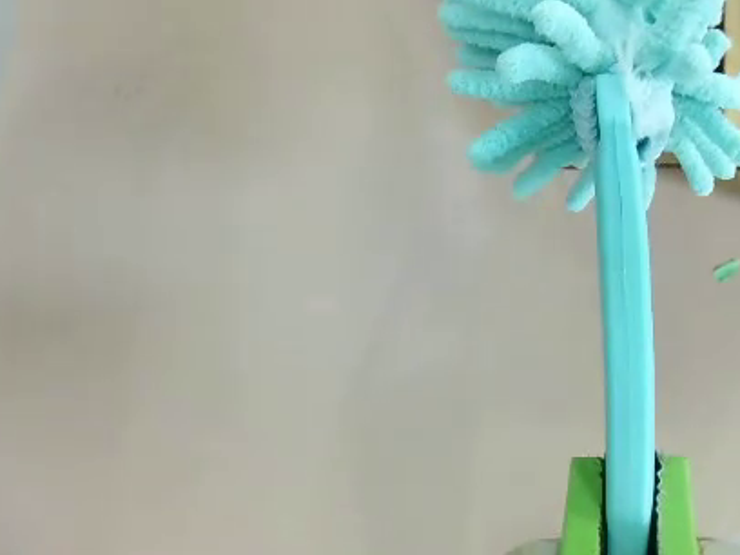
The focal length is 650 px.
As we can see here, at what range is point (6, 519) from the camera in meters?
0.369

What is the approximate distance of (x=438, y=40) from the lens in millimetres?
480

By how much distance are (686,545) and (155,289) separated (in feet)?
1.204

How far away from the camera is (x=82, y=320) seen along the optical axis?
0.389 m

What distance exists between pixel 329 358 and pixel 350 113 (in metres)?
0.175

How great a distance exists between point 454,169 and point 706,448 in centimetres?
45.9

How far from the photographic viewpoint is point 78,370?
0.390 metres

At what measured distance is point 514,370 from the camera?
533 millimetres

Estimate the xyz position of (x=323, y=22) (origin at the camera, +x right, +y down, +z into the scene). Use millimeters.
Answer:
(-31, -181, 442)

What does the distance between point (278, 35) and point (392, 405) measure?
0.925 ft

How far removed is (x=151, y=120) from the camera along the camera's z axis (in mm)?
399

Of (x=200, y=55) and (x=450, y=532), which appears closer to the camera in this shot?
(x=200, y=55)

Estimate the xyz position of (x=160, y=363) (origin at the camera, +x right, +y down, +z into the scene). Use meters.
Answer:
(-0.138, 0.055, 0.413)

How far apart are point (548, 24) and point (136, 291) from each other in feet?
1.109

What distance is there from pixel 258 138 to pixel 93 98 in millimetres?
113

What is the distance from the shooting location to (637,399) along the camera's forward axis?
0.378 ft

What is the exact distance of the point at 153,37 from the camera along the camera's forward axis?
394mm

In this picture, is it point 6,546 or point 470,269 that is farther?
point 470,269

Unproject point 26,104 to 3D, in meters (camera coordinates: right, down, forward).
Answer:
(-0.214, -0.114, 0.365)

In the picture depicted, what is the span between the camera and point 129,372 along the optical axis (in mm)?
404

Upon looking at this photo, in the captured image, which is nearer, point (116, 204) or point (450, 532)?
point (116, 204)
